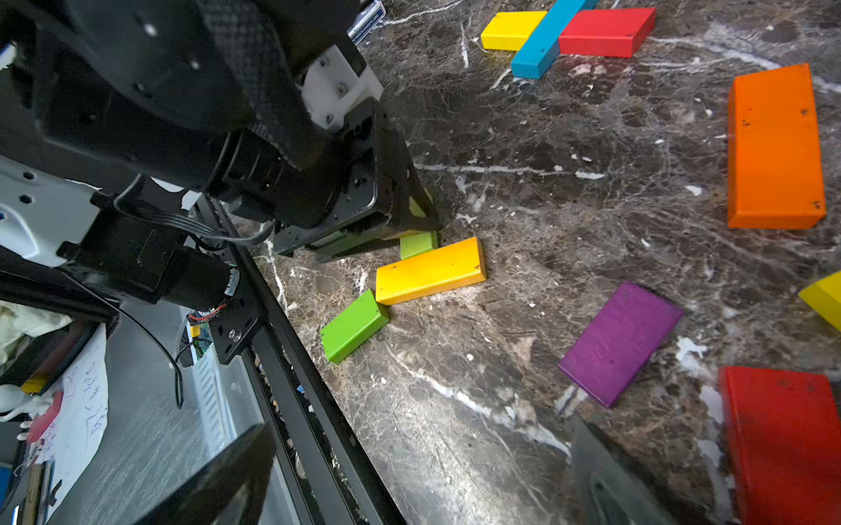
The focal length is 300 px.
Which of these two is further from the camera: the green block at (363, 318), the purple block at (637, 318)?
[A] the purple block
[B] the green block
B
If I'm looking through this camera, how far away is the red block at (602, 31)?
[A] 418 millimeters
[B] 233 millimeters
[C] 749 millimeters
B
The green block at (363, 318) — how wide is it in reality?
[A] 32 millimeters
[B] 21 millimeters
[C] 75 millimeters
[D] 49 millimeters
A
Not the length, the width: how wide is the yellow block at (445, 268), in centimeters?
3.1 centimeters
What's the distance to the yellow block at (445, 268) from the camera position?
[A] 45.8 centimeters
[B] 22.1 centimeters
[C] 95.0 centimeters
B
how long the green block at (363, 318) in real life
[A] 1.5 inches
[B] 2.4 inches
B
